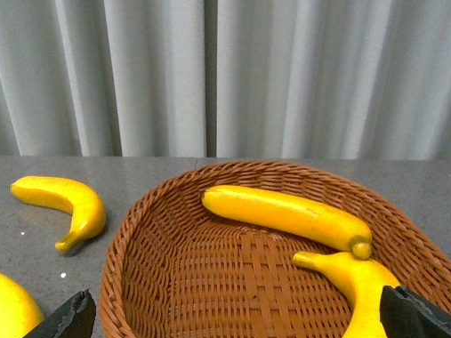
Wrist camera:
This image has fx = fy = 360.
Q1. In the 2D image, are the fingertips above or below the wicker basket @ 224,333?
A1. Above.

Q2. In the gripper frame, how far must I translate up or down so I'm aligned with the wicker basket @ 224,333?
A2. Down 14.9 cm.

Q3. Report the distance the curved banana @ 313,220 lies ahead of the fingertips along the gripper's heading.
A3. 23.1 cm.

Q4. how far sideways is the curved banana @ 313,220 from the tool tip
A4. Right 10.7 cm.

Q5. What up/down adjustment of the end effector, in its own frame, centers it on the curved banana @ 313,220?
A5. Down 11.1 cm.

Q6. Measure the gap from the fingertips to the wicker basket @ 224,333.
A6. 19.3 cm.

